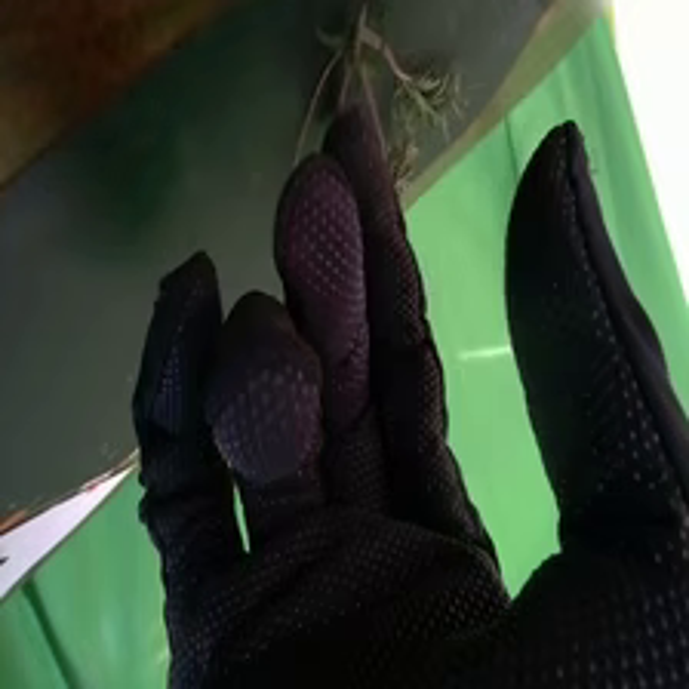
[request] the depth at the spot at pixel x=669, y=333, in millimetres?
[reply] 530
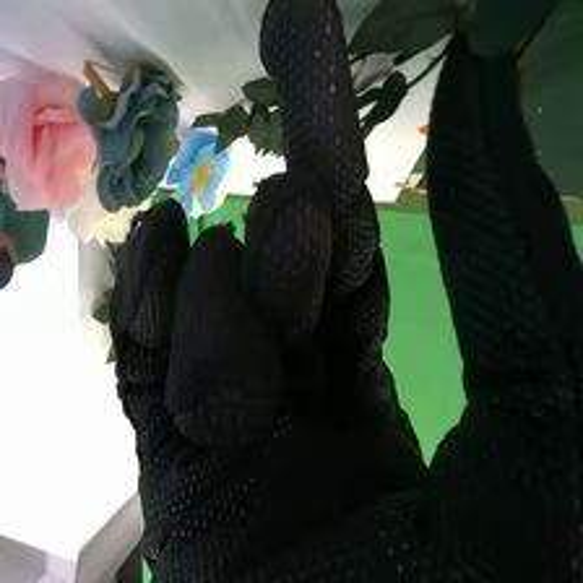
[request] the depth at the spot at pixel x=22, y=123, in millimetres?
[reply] 119
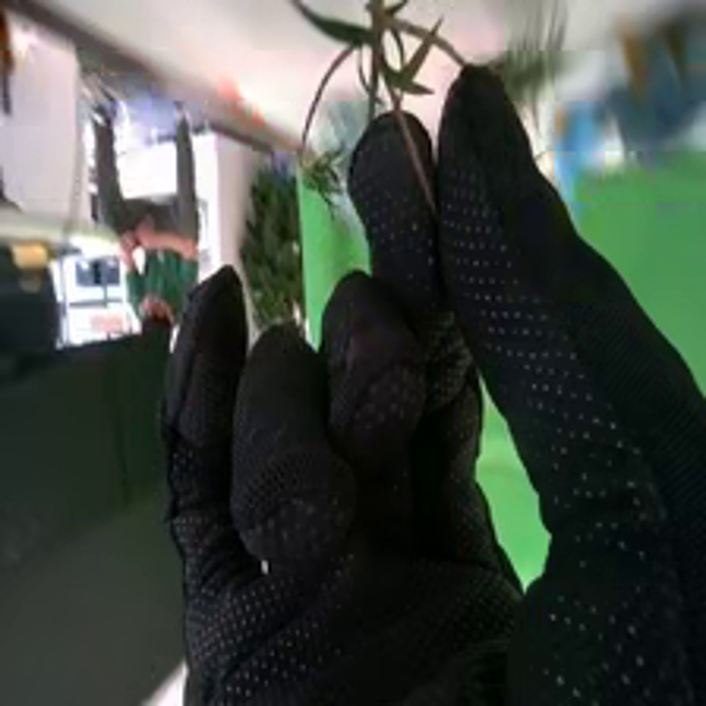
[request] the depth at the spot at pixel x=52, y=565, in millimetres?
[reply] 467
